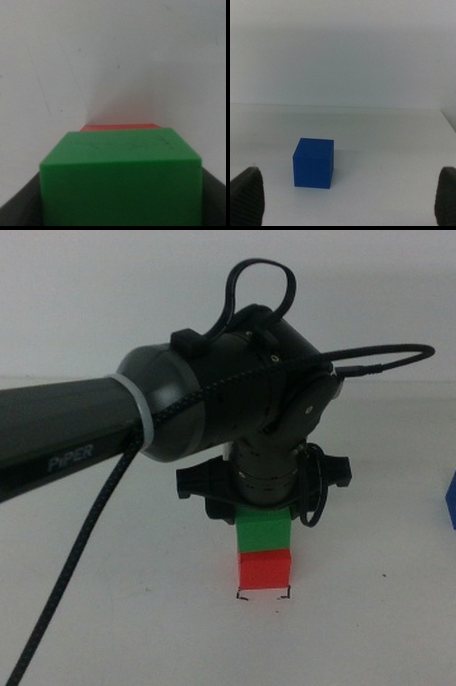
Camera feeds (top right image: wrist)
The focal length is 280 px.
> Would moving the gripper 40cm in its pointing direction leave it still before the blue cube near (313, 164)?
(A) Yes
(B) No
(B)
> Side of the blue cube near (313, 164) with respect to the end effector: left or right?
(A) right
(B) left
(B)
